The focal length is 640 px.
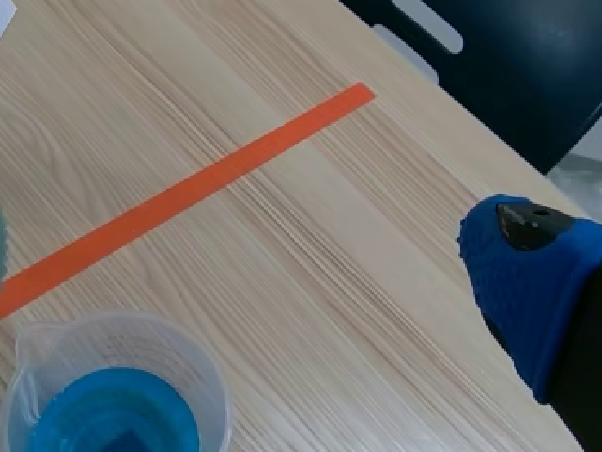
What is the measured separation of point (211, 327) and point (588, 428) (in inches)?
12.49

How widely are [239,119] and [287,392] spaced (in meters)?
0.212

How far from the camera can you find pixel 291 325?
0.407 m

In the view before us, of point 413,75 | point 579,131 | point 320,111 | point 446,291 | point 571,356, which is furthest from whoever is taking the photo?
point 579,131

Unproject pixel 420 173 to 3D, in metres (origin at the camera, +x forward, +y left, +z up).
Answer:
(0.508, -0.094, 0.042)

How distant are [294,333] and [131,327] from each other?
0.438 ft

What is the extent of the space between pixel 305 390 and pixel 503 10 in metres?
0.472

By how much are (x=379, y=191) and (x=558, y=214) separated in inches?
15.26

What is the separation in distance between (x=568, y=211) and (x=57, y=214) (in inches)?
15.58

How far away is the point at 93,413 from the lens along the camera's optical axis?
1.096 feet

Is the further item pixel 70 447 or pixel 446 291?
pixel 446 291

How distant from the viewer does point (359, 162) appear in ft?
1.629

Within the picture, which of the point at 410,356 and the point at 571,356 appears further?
the point at 410,356

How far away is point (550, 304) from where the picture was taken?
94 millimetres

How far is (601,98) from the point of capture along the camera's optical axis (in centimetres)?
59.9

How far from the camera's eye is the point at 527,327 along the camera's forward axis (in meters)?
0.100

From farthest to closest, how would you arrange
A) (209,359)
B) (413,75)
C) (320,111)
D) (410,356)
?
(413,75) → (320,111) → (410,356) → (209,359)

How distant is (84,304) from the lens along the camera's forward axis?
1.242 feet

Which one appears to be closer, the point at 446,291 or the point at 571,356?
the point at 571,356

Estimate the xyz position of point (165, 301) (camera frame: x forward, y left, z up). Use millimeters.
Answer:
(394, 83, -46)

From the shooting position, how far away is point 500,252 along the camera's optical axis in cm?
10.4

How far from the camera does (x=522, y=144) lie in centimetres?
65.9

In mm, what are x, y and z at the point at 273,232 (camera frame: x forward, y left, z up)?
(441, 19, -4)
